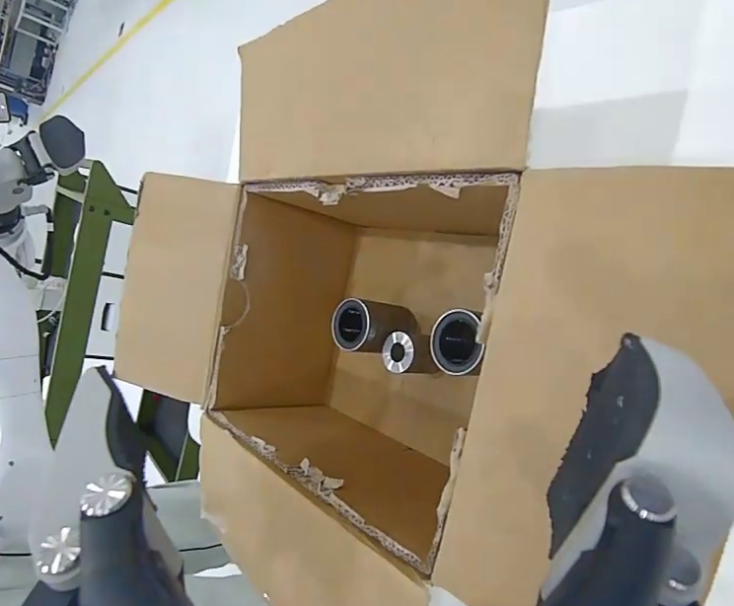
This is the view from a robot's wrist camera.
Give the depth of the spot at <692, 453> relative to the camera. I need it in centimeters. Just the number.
7
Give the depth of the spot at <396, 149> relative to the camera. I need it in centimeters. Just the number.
30
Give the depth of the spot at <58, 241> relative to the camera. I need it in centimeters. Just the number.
103
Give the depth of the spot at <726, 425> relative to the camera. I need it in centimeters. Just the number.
8
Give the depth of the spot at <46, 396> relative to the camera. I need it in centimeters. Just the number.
87
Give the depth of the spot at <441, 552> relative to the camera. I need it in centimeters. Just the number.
25
